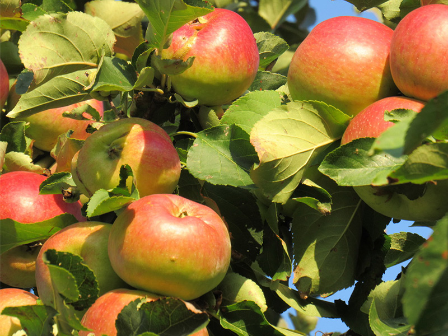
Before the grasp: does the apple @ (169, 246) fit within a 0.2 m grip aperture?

yes

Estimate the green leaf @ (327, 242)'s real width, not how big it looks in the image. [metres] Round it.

0.04 m

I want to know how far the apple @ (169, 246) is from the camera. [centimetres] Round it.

42 cm

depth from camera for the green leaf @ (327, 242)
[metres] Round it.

0.49 m

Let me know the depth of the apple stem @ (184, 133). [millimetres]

527 mm

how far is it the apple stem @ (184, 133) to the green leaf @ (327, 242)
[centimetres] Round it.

13 cm

